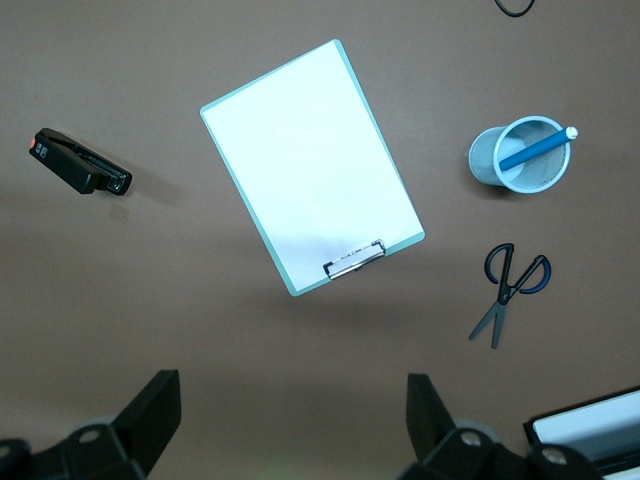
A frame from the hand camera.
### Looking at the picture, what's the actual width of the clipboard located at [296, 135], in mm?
That'd be about 222 mm.

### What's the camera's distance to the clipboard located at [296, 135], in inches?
It's 21.9 in away.

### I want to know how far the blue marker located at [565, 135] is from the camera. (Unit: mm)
The blue marker located at [565, 135] sits about 433 mm away.

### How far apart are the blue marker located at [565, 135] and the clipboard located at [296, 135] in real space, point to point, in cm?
~33.6 cm

